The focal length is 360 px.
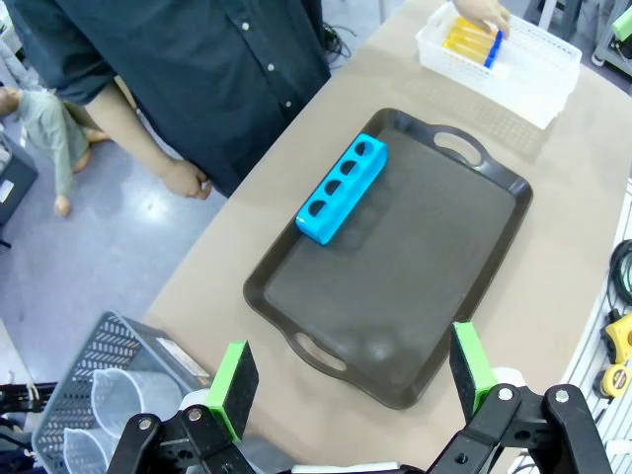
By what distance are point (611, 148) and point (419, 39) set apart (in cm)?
42.8

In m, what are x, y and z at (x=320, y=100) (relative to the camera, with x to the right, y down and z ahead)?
(0.006, -0.264, 0.628)

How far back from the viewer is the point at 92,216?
71.70 inches

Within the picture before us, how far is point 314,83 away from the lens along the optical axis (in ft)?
2.332

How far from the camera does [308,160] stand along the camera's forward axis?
0.588m

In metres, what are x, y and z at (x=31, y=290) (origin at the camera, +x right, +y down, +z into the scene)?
(-1.828, 0.308, 1.751)

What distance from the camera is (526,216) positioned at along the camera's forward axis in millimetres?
498

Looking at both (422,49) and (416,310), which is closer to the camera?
(416,310)

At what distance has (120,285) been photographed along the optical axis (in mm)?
1640

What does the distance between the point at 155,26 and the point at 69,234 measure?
6.267ft

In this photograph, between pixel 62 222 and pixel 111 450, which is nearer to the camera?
pixel 111 450

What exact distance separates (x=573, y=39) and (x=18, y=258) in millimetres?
3961

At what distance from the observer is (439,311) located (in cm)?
47.3

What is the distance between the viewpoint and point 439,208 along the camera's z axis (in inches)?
20.51

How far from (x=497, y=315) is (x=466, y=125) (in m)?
0.324

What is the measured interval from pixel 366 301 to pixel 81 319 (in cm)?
178.9

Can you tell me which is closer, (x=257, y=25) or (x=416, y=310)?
(x=416, y=310)

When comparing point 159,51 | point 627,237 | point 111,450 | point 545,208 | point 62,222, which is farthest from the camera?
point 62,222

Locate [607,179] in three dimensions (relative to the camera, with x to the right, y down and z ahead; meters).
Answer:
(0.526, -0.115, 0.488)

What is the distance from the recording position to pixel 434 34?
589 mm

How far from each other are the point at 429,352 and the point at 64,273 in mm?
2081

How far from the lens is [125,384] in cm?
43.3

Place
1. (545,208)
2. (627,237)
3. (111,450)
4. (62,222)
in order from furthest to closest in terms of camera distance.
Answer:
(62,222)
(627,237)
(545,208)
(111,450)
